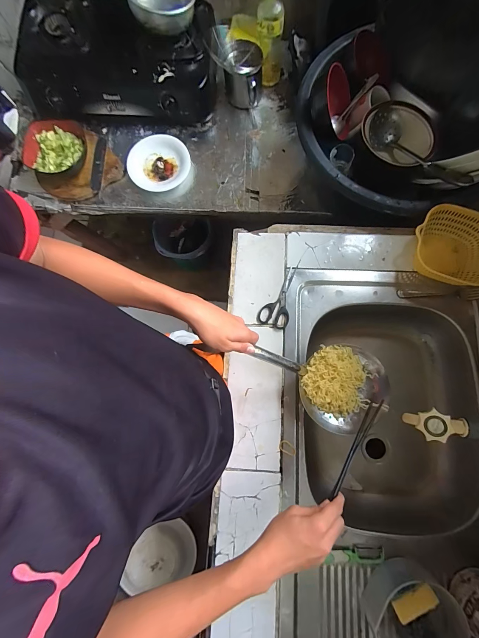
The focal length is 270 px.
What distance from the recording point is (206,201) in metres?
0.894

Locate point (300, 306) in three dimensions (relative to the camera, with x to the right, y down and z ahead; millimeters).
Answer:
(145, -27, 615)

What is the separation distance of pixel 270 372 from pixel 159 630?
0.400 metres

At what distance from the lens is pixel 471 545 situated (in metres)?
0.484

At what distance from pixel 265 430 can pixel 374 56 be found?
98.0cm

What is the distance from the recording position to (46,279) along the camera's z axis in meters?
0.212

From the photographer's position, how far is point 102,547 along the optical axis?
0.192 metres

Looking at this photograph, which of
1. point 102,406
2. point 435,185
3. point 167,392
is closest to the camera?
point 102,406

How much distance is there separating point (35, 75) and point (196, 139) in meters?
0.508

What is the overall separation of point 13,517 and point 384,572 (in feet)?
2.067

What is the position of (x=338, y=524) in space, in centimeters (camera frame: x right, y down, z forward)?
(14.5, 29.6, 36.9)

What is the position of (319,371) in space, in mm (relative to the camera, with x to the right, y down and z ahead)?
(160, 105, 514)

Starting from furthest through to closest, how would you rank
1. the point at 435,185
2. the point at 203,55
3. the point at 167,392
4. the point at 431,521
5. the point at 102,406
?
the point at 203,55 → the point at 435,185 → the point at 431,521 → the point at 167,392 → the point at 102,406

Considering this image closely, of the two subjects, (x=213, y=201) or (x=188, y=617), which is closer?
(x=188, y=617)

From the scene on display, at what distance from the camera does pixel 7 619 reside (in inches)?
5.87

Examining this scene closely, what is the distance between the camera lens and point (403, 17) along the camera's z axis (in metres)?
0.582

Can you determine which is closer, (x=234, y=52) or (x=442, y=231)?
(x=442, y=231)

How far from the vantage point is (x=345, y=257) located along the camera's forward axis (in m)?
0.629

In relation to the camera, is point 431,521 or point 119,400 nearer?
point 119,400

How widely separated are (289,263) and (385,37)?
615mm

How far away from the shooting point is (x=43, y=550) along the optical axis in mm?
163

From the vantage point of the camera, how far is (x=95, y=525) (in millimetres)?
190

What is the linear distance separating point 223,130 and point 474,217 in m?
0.825
